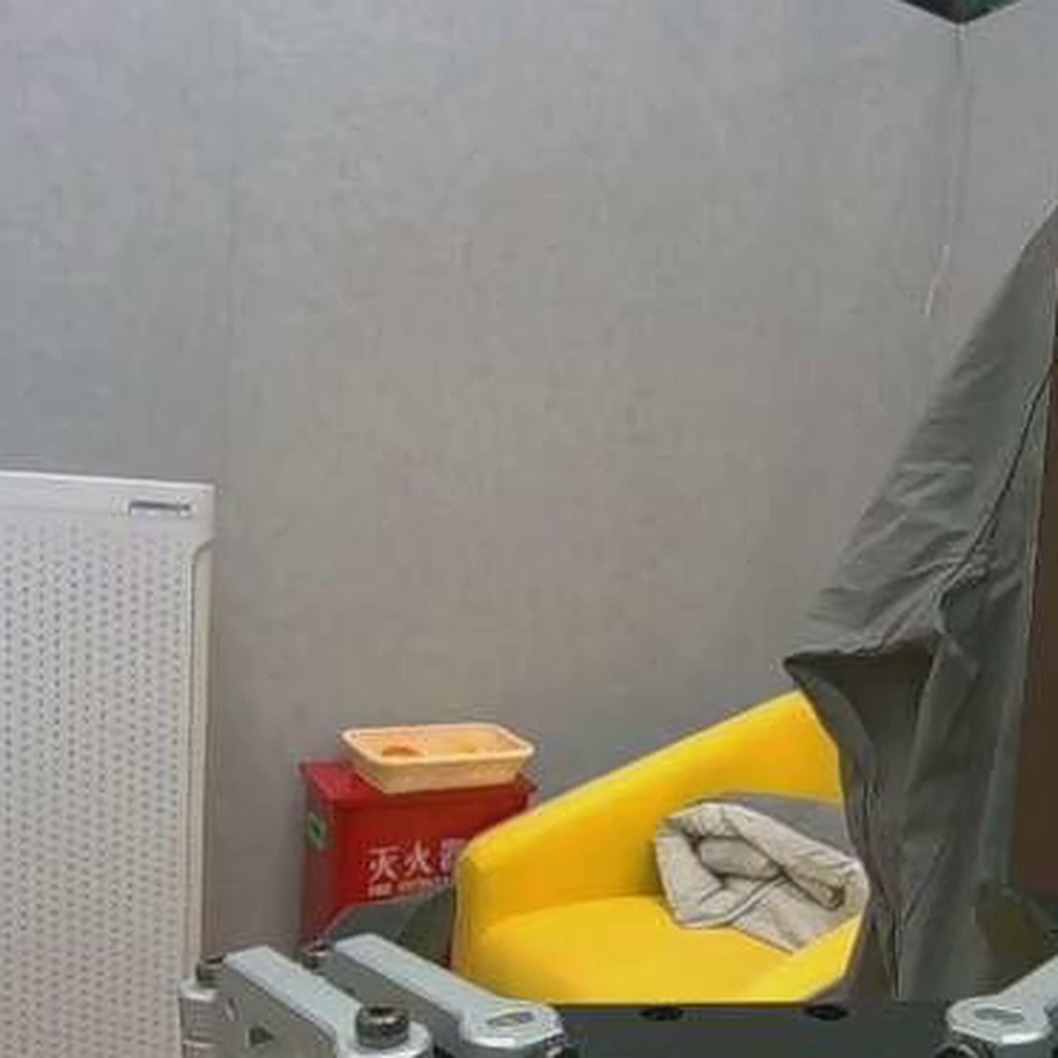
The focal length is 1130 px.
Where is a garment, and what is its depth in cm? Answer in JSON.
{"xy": [734, 868], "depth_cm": 178.0}
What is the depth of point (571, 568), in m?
2.098
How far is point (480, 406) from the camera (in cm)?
196.7
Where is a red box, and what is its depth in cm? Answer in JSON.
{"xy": [380, 845], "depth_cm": 174.9}
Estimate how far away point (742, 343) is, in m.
2.233
